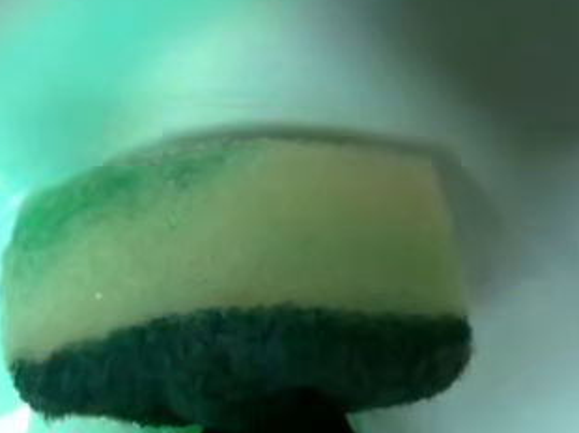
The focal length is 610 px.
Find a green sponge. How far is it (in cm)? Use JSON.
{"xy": [234, 271], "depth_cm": 7.7}
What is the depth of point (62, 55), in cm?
7.3
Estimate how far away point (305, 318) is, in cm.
7.8
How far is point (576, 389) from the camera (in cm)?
10.6
